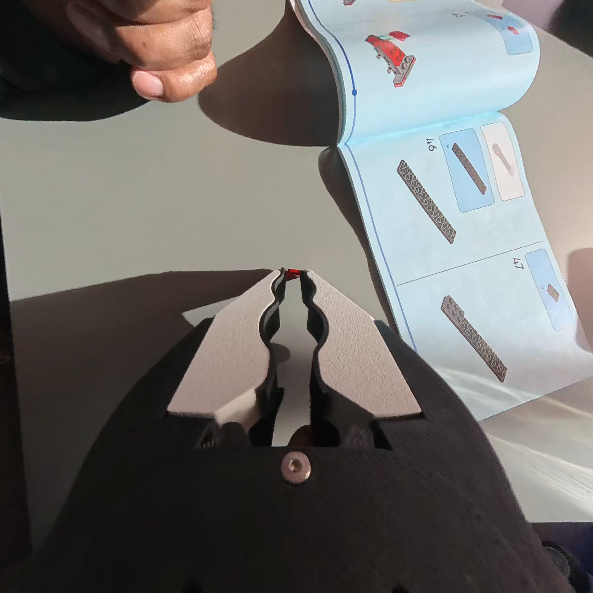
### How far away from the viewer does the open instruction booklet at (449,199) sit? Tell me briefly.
Somewhere near 17.1 cm.

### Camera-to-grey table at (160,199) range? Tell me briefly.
The grey table at (160,199) sits about 15.4 cm away.

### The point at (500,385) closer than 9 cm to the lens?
nope

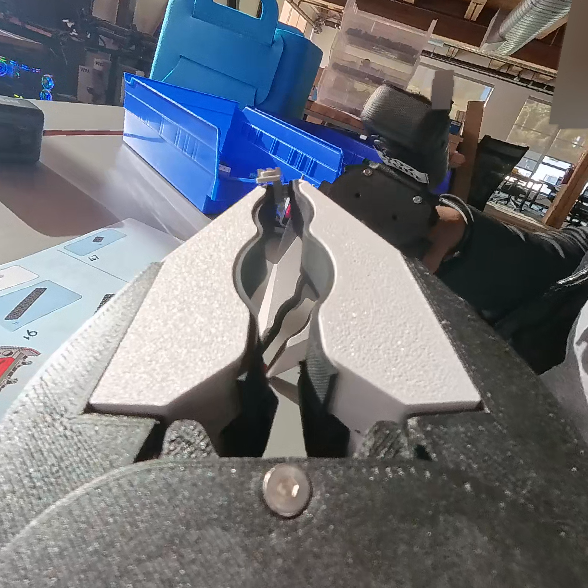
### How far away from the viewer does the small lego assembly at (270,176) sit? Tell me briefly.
Somewhere near 13.3 cm.

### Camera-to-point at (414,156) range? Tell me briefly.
The point at (414,156) sits about 20.1 cm away.

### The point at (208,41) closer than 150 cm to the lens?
yep

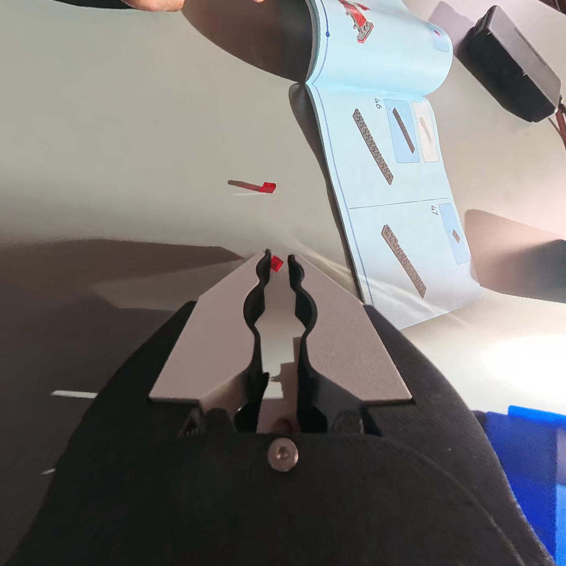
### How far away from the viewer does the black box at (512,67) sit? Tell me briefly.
Somewhere near 27.5 cm.

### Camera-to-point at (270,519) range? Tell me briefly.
The point at (270,519) sits about 4.3 cm away.

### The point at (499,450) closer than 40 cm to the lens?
yep

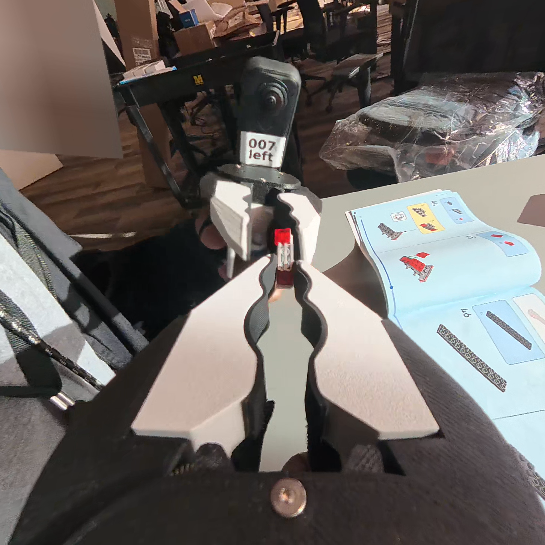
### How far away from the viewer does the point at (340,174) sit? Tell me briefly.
Somewhere near 209.7 cm.

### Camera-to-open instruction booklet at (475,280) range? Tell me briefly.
The open instruction booklet at (475,280) sits about 24.9 cm away.

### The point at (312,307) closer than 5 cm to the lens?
nope

